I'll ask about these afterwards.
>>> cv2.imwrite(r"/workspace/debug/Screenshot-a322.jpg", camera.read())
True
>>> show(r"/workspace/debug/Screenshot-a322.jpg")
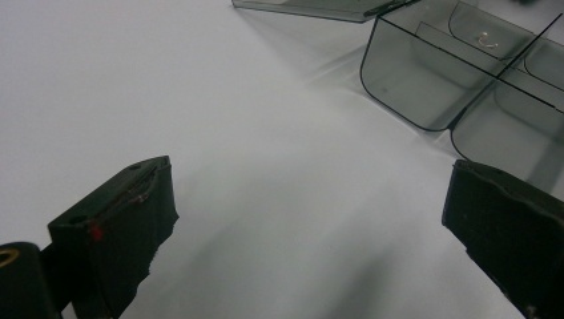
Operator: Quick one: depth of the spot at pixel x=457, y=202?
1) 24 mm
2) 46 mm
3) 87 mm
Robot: 3) 87 mm
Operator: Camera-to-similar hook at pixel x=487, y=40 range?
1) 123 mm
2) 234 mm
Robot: 2) 234 mm
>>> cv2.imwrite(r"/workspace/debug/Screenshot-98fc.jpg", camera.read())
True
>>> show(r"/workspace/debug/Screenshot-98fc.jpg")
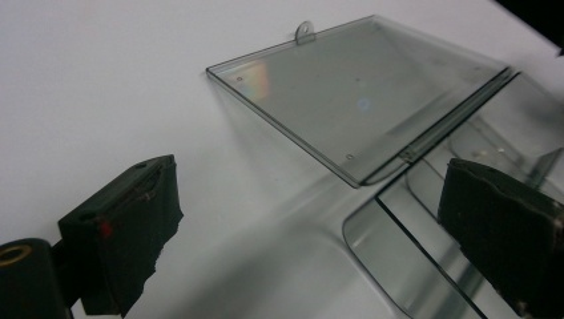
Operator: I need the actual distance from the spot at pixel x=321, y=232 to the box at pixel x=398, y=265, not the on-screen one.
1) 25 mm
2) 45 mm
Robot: 2) 45 mm
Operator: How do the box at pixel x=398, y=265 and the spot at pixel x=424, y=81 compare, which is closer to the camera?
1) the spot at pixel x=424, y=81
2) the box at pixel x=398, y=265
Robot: 2) the box at pixel x=398, y=265
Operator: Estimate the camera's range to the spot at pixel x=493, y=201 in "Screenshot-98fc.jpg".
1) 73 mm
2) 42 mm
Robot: 1) 73 mm
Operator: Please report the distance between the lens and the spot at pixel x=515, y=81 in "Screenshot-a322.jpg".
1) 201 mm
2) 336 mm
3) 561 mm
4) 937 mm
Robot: 1) 201 mm
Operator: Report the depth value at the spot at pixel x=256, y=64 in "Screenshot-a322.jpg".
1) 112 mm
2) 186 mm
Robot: 2) 186 mm
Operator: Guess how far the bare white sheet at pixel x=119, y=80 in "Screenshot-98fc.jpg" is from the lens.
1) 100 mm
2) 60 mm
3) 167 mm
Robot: 3) 167 mm
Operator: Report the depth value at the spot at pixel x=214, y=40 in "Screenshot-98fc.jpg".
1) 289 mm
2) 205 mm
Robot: 2) 205 mm
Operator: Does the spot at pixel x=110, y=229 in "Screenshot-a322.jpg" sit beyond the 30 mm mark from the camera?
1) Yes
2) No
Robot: 1) Yes
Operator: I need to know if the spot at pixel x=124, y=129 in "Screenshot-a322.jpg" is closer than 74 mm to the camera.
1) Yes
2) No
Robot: 2) No
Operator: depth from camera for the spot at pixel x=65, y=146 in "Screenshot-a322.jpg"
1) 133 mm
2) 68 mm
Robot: 1) 133 mm
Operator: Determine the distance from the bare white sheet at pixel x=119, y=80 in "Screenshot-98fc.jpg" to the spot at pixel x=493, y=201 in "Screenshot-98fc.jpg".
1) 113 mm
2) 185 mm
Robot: 2) 185 mm
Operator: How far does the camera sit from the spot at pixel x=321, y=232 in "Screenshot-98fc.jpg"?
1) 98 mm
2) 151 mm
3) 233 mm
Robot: 2) 151 mm
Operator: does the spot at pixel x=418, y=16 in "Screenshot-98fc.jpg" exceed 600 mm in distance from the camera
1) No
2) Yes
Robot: 1) No
